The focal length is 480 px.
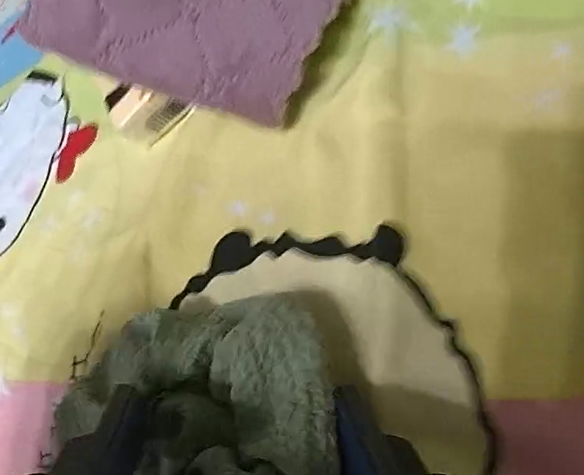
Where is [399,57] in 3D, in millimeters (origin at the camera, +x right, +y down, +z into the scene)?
(40, -65, 163)

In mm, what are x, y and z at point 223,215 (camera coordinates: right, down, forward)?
(-24, -8, 171)

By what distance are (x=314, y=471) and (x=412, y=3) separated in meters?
0.168

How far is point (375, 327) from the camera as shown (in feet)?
0.425

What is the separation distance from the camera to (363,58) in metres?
0.169

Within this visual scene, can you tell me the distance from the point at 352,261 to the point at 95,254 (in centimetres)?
11.5

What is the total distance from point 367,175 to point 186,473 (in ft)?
0.336

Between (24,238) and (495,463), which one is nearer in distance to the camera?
(495,463)

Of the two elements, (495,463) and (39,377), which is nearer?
(495,463)

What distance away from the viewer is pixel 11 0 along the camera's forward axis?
419mm

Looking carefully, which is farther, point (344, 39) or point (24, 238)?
point (24, 238)

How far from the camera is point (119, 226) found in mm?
193

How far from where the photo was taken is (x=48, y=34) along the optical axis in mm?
174

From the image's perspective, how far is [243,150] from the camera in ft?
0.585

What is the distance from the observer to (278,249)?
6.09 inches

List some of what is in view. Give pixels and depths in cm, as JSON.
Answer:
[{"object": "green cloth", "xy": [261, 386], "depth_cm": 11.4}]

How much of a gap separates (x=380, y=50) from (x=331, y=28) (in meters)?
0.027

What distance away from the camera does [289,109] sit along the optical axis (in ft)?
0.576
